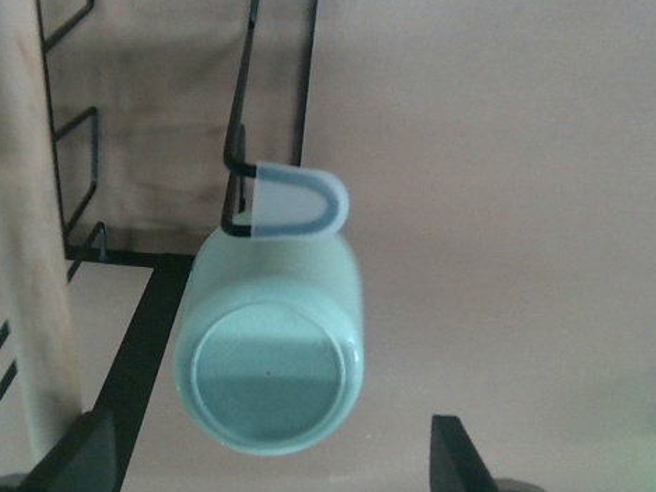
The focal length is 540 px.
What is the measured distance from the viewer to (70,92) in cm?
26.1

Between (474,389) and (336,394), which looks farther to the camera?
(474,389)

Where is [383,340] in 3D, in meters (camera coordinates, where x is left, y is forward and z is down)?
(-0.035, 0.348, 0.060)

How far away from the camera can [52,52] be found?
251 mm

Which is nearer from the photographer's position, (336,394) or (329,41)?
(336,394)

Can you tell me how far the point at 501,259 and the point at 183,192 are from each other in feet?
0.61

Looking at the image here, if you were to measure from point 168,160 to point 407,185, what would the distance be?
129 millimetres

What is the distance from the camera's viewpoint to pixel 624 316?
0.35 m

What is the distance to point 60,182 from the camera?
283 mm

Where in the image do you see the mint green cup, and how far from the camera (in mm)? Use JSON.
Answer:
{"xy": [270, 347], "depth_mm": 176}

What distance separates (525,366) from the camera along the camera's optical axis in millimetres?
366

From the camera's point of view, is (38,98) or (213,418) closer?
(38,98)

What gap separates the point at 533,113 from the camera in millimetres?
280

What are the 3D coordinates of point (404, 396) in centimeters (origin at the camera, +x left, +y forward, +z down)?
(-5.2, 37.3, 10.2)

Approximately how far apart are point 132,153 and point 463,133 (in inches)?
6.83

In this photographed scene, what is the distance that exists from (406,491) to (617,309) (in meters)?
0.21

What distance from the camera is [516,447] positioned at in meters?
0.41

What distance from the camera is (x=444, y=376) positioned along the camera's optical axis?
1.202ft
